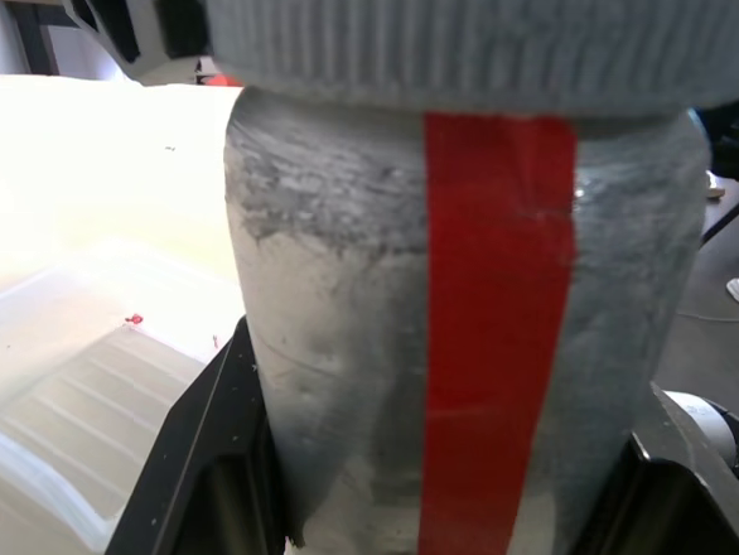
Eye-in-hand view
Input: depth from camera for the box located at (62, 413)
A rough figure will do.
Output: 8 inches
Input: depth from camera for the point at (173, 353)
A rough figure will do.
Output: 9 inches
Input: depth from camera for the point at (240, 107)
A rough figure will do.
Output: 2 inches
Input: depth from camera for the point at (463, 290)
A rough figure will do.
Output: 2 inches
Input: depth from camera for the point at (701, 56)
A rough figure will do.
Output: 2 inches
